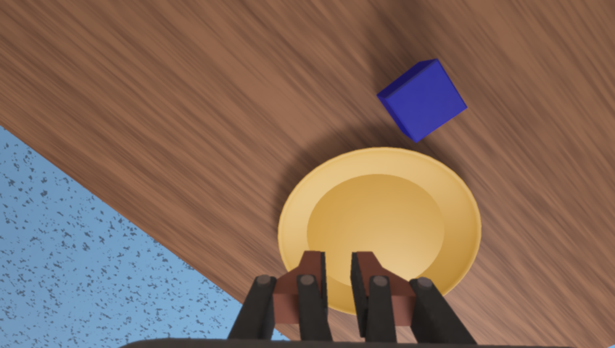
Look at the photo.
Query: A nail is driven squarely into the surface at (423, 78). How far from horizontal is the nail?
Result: 90 degrees
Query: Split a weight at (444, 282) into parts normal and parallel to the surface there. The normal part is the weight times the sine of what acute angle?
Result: 67 degrees
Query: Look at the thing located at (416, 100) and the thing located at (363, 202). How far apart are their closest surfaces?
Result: 0.4 inches
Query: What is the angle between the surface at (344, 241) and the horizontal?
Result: 0 degrees
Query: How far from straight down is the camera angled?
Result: 21 degrees
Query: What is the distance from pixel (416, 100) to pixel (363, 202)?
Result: 3.7 inches
